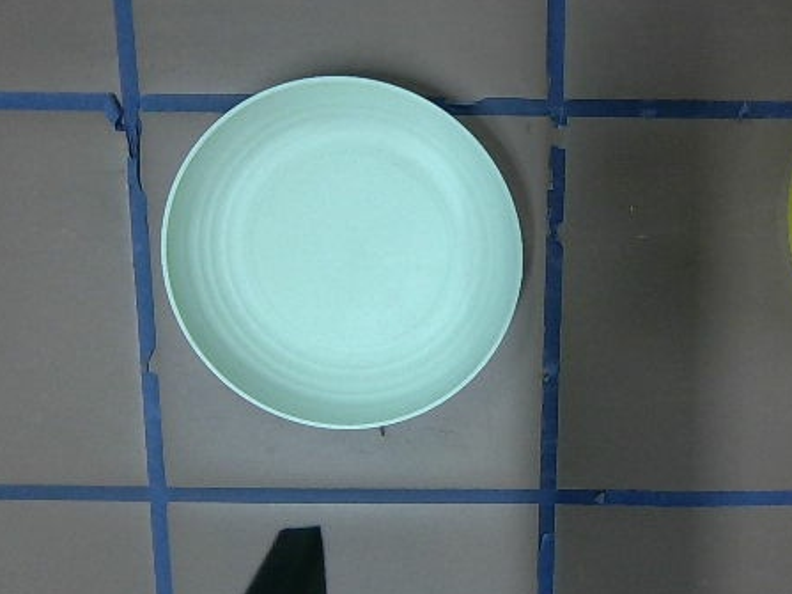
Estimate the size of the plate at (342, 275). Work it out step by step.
Physical size ≈ 20.2 cm
Opposite edges: (162, 252), (523, 252)
Size in the image = 523 - 162 = 361 px
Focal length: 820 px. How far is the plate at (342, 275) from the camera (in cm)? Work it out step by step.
Depth = focal length · physical size / size in the image = 820 · 20.2 / 361 = 45.9 cm
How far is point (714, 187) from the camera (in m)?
0.48
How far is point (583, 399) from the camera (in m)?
0.51
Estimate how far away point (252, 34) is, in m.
0.46
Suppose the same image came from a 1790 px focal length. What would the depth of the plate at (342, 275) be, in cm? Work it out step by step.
Depth = focal length · physical size / size in the image = 1790 · 20.2 / 361 = 100.2 cm
